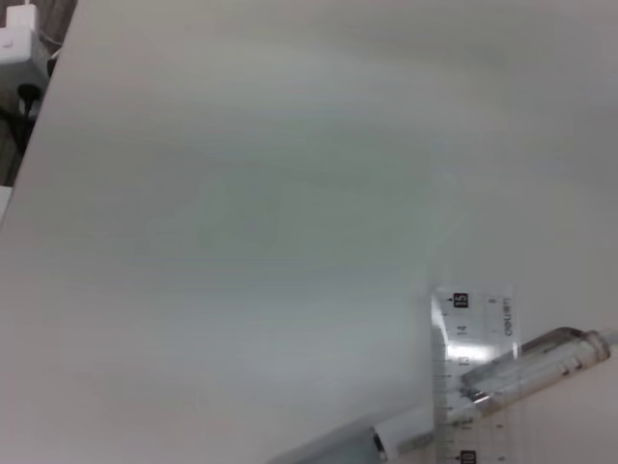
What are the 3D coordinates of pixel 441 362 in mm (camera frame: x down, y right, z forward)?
(44, 43, 200)

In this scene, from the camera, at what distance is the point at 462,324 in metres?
0.205

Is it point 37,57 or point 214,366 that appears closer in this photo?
point 214,366

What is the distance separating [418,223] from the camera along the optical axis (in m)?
0.218

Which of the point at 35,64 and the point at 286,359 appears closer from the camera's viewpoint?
the point at 286,359

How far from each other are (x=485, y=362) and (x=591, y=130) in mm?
103

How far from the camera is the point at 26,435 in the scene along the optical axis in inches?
7.71

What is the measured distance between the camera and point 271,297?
209 mm

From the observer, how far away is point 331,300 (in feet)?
0.685

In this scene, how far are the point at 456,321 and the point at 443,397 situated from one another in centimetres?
2.7

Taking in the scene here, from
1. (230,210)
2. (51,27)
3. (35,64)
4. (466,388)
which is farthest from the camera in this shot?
(51,27)

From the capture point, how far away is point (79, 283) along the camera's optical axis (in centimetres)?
21.2

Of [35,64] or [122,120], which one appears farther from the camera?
[35,64]

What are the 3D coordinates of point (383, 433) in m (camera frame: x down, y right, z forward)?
(0.064, 0.022, 0.188)

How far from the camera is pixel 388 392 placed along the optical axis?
0.199m

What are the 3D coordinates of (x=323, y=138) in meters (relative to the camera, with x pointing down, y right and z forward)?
(-0.037, 0.003, 0.229)

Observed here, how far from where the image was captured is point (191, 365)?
202 mm

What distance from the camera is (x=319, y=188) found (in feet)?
0.730

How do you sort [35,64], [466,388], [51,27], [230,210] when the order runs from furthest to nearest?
[51,27] → [35,64] → [230,210] → [466,388]

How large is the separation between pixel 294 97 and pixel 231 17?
4.7 cm

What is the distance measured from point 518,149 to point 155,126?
0.465 ft

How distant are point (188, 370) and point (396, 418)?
72 mm

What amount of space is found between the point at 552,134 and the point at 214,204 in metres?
0.134
